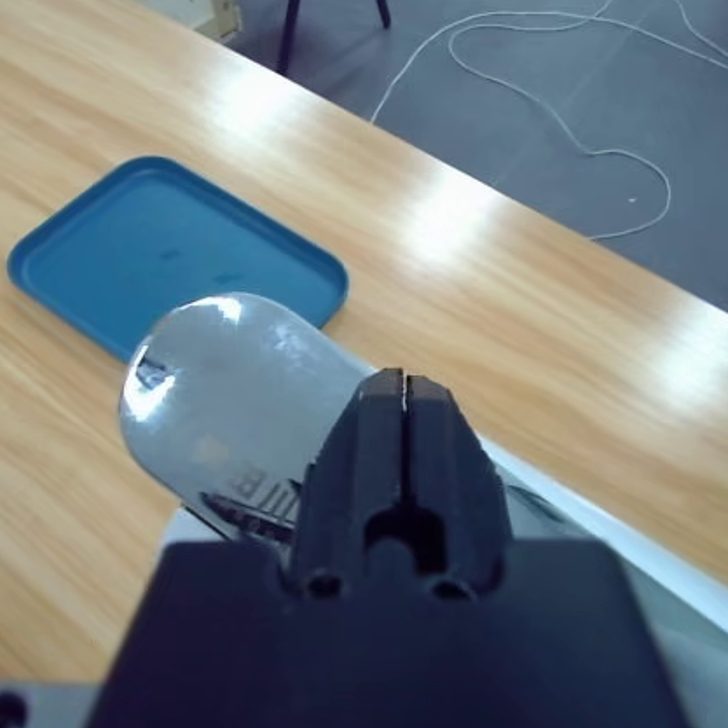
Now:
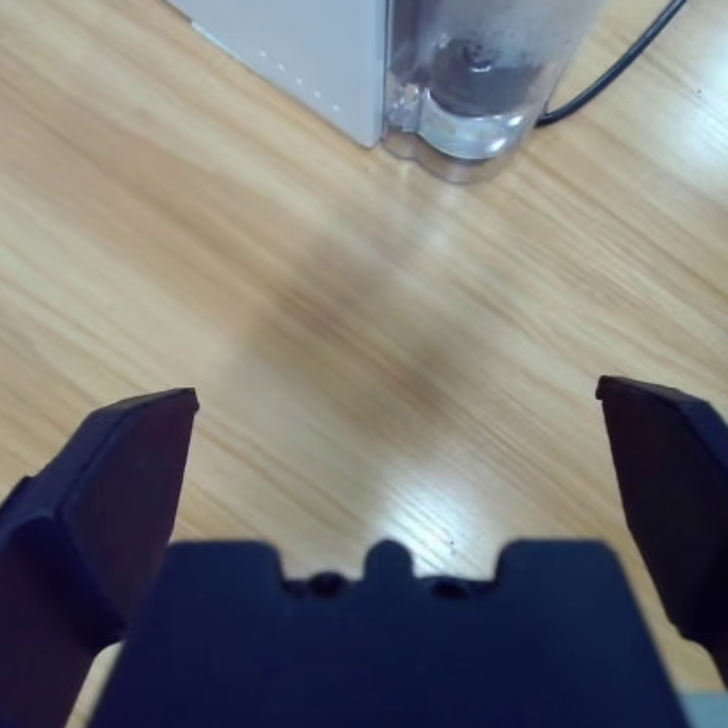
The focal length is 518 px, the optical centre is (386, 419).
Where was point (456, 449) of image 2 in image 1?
out of view
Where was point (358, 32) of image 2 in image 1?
out of view
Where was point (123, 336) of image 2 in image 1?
out of view
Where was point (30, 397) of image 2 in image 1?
out of view
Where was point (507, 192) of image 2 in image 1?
out of view
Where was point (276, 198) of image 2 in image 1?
out of view
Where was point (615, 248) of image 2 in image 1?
out of view
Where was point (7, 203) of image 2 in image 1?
out of view
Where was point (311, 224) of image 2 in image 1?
out of view
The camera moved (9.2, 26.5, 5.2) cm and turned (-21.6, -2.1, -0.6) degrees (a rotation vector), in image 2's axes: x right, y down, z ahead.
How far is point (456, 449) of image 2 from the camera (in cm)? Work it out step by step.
Match in image 1: out of view, so can't triangulate
Estimated depth ≈ 28.5 cm
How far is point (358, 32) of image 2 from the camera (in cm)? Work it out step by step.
Match in image 1: out of view, so can't triangulate
Estimated depth ≈ 20.6 cm
